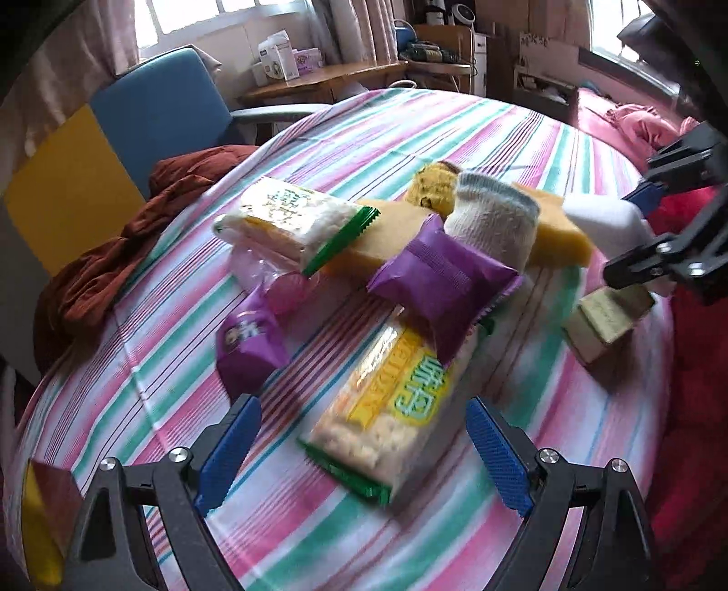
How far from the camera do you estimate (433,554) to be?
0.098 m

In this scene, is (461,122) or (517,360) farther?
(461,122)

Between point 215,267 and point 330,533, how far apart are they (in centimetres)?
22.9

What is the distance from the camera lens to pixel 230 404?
0.153 m

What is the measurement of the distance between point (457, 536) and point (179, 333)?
23.8 centimetres

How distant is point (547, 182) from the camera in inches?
9.36

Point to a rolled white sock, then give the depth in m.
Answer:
[492,218], 0.134 m

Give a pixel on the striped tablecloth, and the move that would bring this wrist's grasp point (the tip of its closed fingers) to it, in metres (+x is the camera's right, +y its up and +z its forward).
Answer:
(455,127), offset (0.140, 0.318, 0.201)

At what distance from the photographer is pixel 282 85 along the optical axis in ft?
2.346

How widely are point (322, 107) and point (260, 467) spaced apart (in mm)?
686

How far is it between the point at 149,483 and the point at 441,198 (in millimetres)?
210

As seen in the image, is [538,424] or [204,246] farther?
[204,246]

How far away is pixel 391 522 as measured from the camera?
0.111 metres

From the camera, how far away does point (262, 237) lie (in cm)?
17.7

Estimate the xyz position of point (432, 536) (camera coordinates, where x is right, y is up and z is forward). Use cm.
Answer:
(3.5, -10.7, 10.3)

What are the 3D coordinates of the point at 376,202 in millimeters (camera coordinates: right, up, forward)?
(11, 84, 191)

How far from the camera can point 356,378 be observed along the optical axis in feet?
0.443

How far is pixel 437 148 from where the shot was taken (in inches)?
11.59

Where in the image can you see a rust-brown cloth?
(114, 264)

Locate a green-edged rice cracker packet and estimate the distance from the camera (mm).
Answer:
(387, 409), 124 mm

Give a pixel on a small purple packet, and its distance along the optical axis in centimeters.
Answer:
(250, 341), 14.0 centimeters
